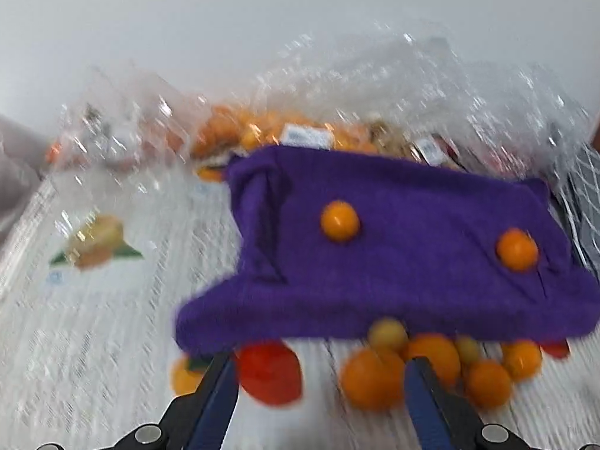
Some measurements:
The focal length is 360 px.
Seen from the camera, does the purple towel seen at x=420, y=261 appear farther or closer than the round orange seen at x=489, y=387?
(A) farther (B) closer
(A)
Does the width of the smaller orange seen at x=338, y=219 exceed 1.8 cm?
(A) Yes (B) No
(A)
Which side of the round orange seen at x=489, y=387 is the smaller orange seen at x=338, y=219 on in the image, left or right?
(A) right (B) left
(B)
The camera is staying still. Which way should the purple towel seen at x=420, y=261 move so it's centred from side to side in the photo?
(A) right (B) left
(B)
What camera-frame translation would place the smaller orange seen at x=338, y=219 exactly where the orange fruit seen at x=437, y=349 is (left/right, up/down, forward/back)?
(A) left by 6 cm, down by 9 cm, back by 8 cm (B) left by 6 cm, up by 9 cm, back by 8 cm (C) right by 6 cm, down by 9 cm, back by 8 cm (D) right by 6 cm, up by 9 cm, back by 8 cm
(C)
The purple towel seen at x=420, y=261 won't move. To reach it, does the round orange seen at x=489, y=387 go up or down in the image?
(A) up (B) down
(A)
